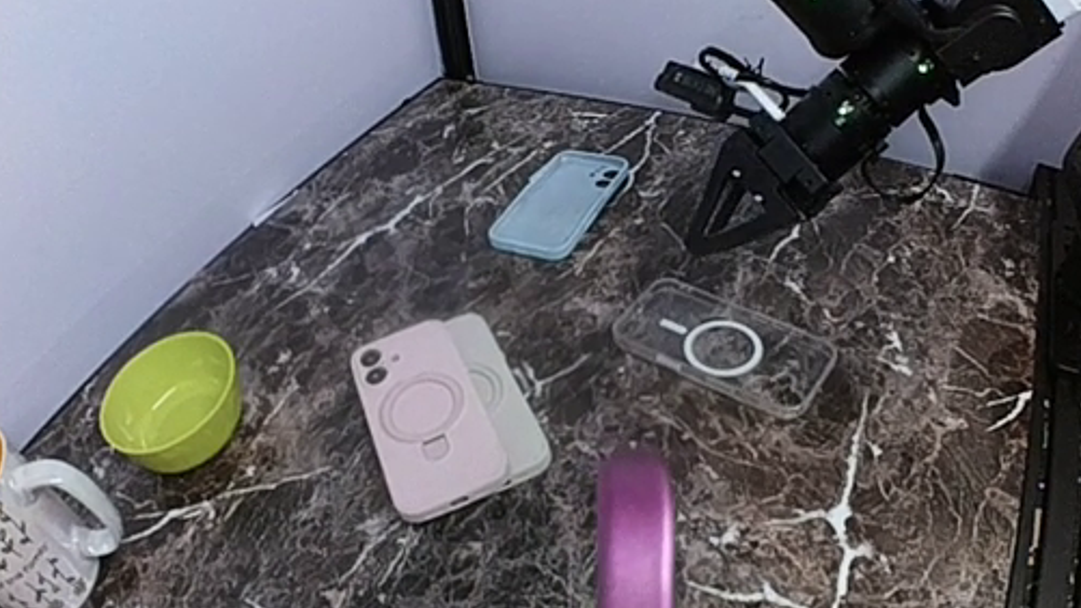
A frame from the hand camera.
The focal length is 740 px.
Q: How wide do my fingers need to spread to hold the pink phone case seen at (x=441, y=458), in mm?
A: Roughly 74 millimetres
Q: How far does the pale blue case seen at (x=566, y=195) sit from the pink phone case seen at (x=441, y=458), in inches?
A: Roughly 12.0 inches
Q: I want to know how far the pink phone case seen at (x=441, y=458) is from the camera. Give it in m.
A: Roughly 0.437 metres
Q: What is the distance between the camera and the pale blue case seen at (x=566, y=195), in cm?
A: Roughly 65.7 centimetres
